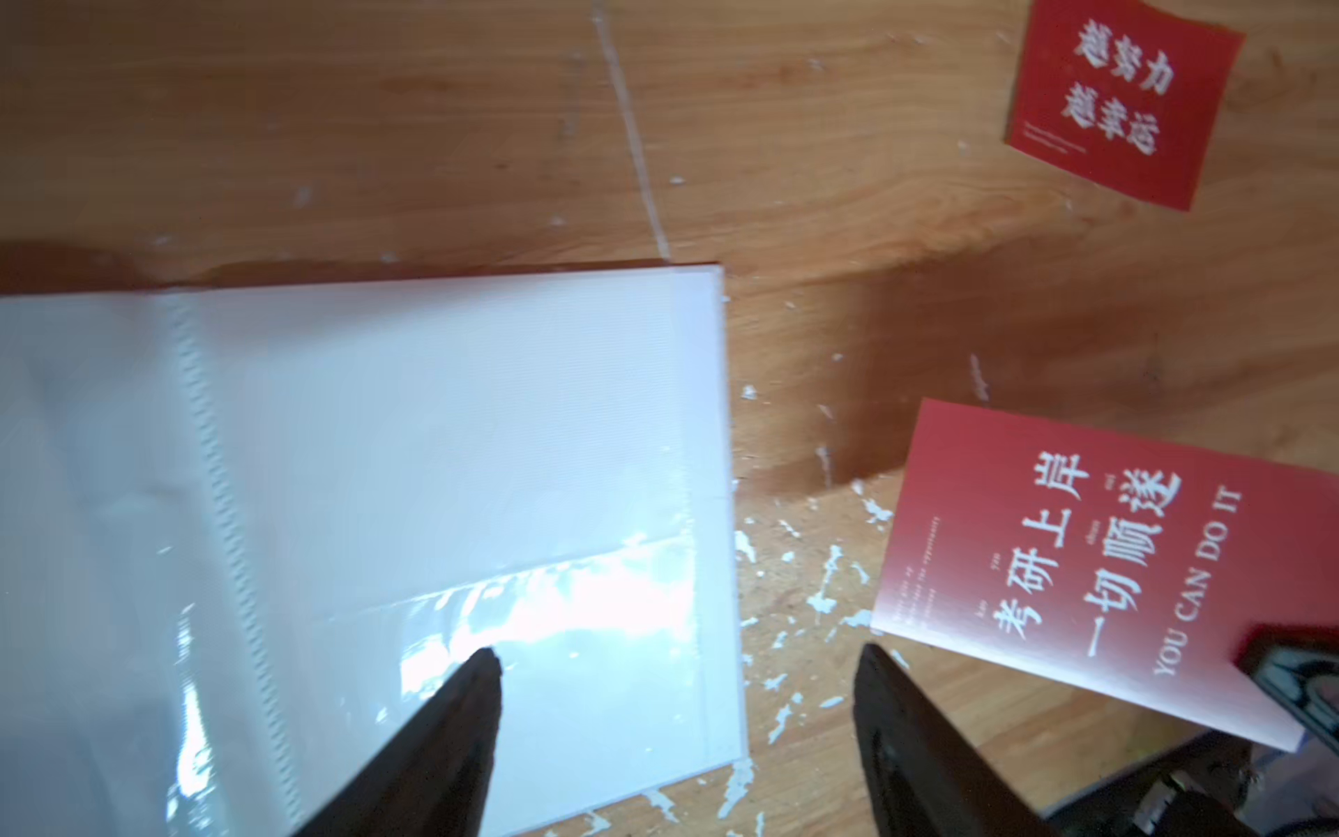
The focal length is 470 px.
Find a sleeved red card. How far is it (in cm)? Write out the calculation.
Pixel: (1095, 559)
Edge pixels: (1088, 688), (1147, 440)
Apparent size = √((1147 − 1088)² + (688 − 440)²) = 255 px
Real size ≈ 9.2 cm
Depth = focal length × real size ÷ apparent size = 470 × 9.2 ÷ 255 = 17.0 cm
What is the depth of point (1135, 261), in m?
0.286
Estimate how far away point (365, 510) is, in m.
0.183
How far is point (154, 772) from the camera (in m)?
0.173
